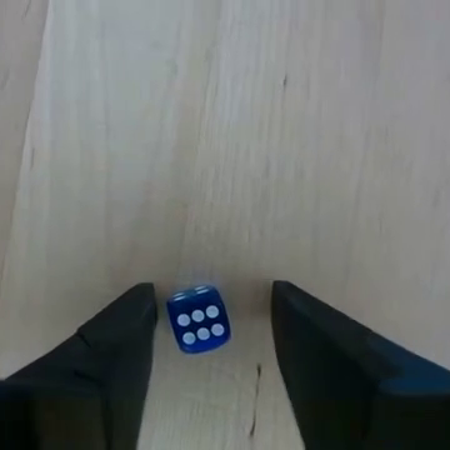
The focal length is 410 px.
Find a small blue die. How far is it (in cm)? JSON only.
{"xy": [196, 310], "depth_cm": 9.9}
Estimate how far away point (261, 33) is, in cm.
9.9
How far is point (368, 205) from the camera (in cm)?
10.3
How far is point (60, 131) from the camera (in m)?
0.10
